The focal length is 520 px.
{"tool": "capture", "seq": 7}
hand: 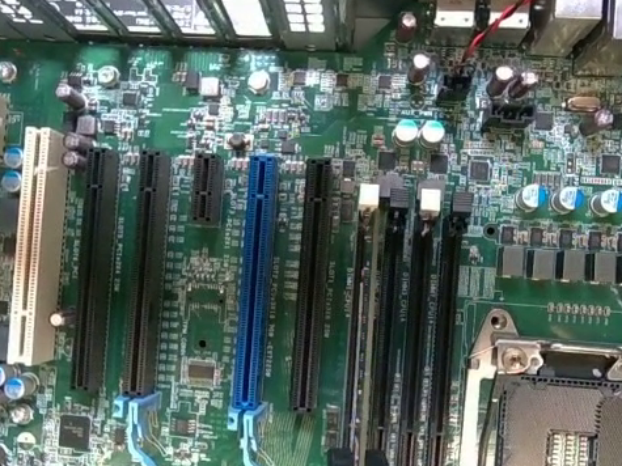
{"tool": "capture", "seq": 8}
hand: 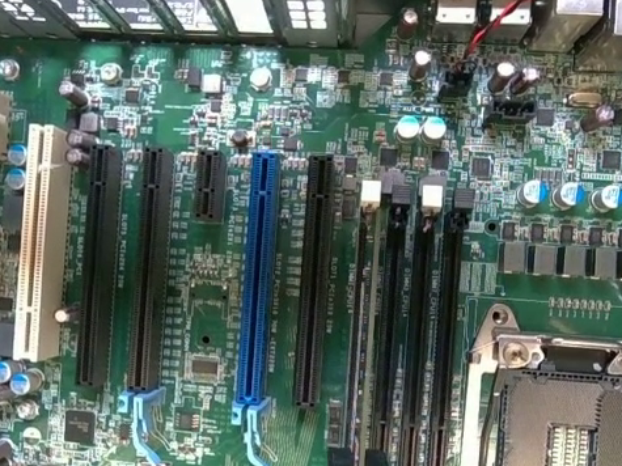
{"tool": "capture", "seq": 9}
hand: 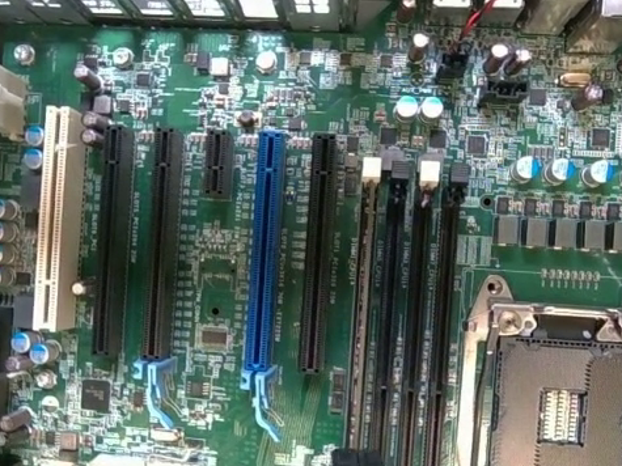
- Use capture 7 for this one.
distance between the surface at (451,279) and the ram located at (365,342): 1.5 in
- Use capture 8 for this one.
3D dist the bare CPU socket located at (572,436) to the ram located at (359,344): 3.3 in
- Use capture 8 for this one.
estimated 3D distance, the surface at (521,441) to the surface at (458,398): 1.1 in
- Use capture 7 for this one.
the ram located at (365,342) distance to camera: 7.2 in
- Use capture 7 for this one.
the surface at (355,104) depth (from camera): 7.7 in
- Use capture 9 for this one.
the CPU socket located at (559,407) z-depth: 7.5 in
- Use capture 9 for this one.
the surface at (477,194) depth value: 7.8 in
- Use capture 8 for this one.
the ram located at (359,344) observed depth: 7.4 in
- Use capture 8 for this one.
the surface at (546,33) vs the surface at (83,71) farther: the surface at (83,71)
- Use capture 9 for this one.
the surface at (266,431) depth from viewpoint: 7.8 in
